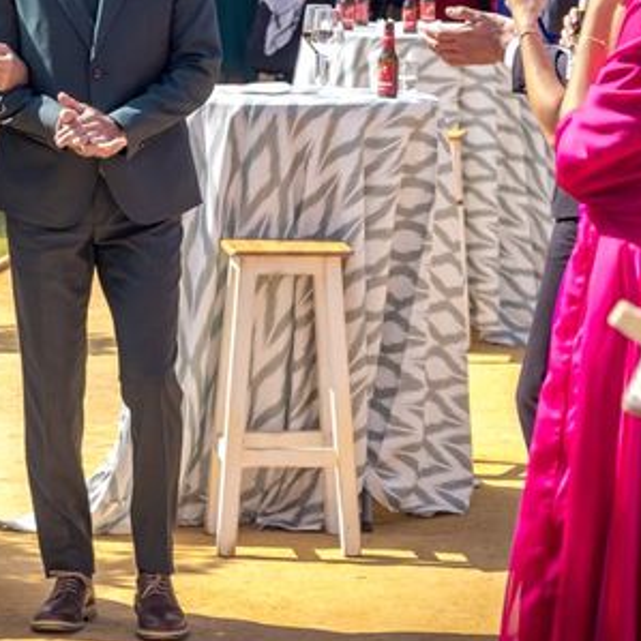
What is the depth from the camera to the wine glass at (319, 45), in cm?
874.6
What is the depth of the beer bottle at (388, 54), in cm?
747.3
